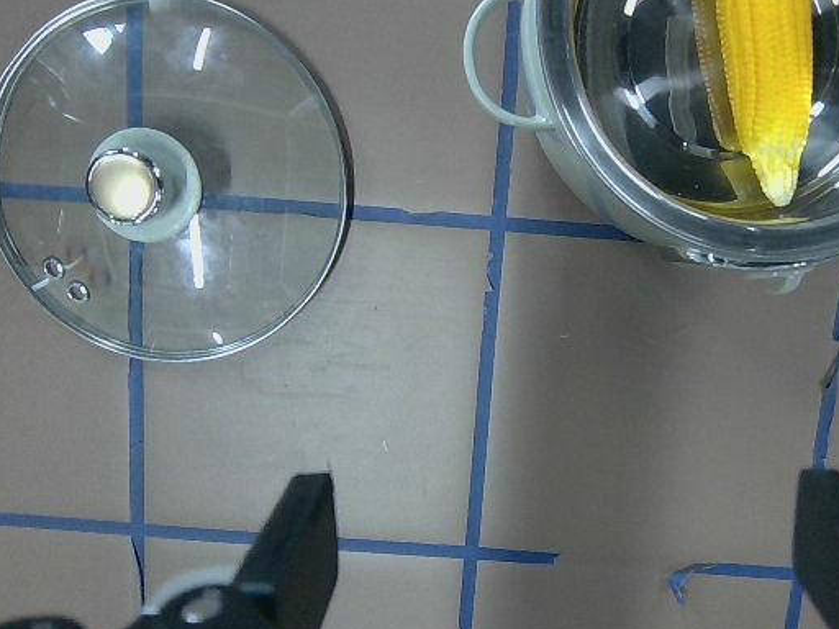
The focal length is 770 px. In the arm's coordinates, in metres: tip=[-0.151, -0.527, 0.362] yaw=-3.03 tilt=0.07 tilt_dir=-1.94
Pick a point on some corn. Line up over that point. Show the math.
Corn: pixel (762, 49)
Where the gripper would land: (522, 285)
Error right in the picture ≈ 0.126 m
Error up in the picture ≈ 0.134 m
Picture right, in the arm's axes = (cos(yaw), sin(yaw)) = (cos(-3.03), sin(-3.03)) = (-0.994, -0.111)
Picture up, in the arm's axes = (-sin(yaw), cos(yaw)) = (0.111, -0.994)
Move = error right · picture right + error up · picture up = 0.126 · (-0.994, -0.111) + 0.134 · (0.111, -0.994) = (-0.110, -0.147) m
Target = tip + move = (-0.151, -0.527) + (-0.110, -0.147) = (-0.261, -0.674) m
Distance to move = √((-0.110)² + (-0.147)²) = 0.184 m
Lined up to begin with (within 0.02 m)? 0.184 ≥ 0.02, so no
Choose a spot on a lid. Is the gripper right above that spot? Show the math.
Lid: pixel (217, 226)
Where the gripper would land: (522, 285)
Error right in the picture ≈ -0.202 m
Error up in the picture ≈ 0.044 m
Picture right, in the arm's axes = (cos(yaw), sin(yaw)) = (cos(-3.03), sin(-3.03)) = (-0.994, -0.111)
Picture up, in the arm's axes = (-sin(yaw), cos(yaw)) = (0.111, -0.994)
Move = error right · picture right + error up · picture up = -0.202 · (-0.994, -0.111) + 0.044 · (0.111, -0.994) = (0.206, -0.021) m
Target = tip + move = (-0.151, -0.527) + (0.206, -0.021) = (0.055, -0.548) m
Distance to move = √(0.206² + (-0.021)²) = 0.207 m
Lined up (within 0.02 m)? 0.207 ≥ 0.02, so no
